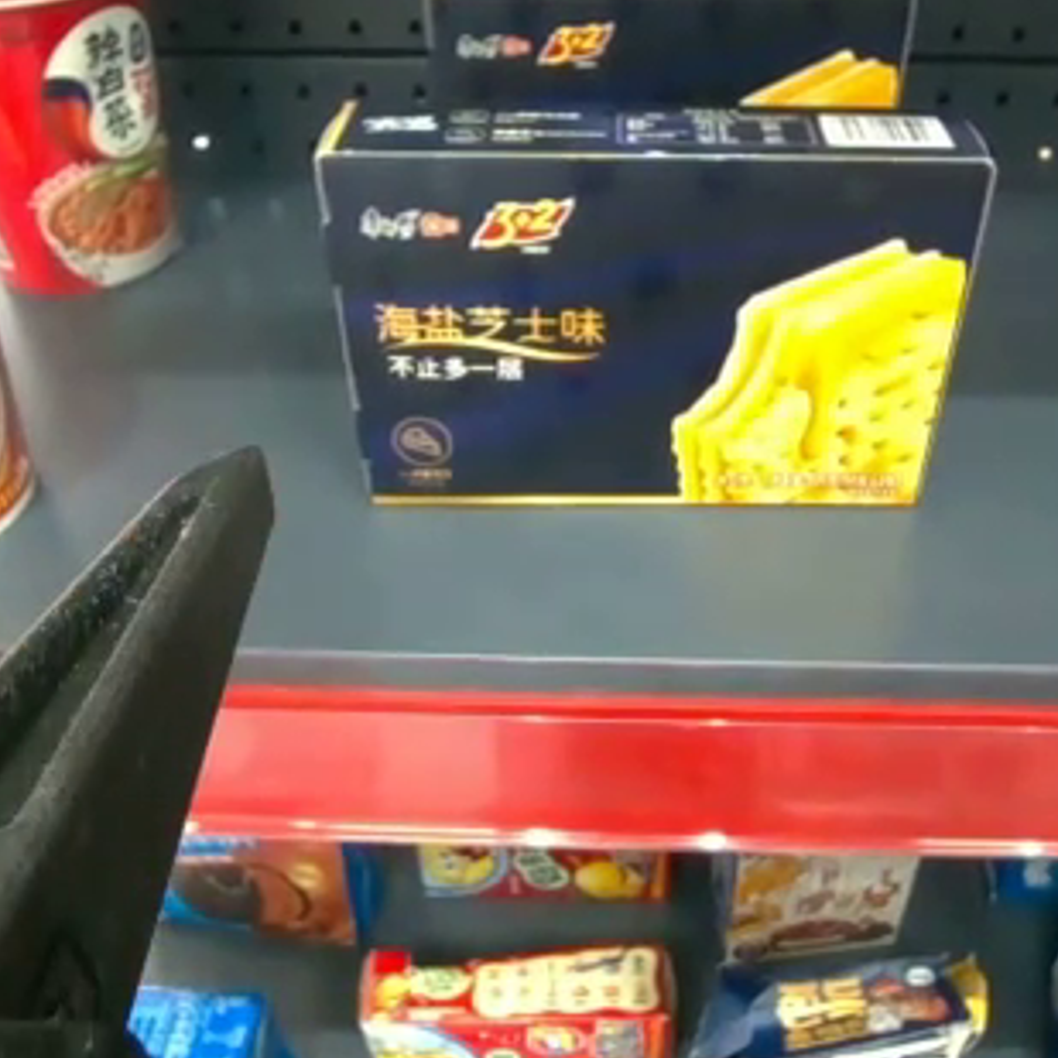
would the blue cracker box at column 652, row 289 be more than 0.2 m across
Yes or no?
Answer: no
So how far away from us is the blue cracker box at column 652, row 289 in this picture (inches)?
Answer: Roughly 11.0 in.
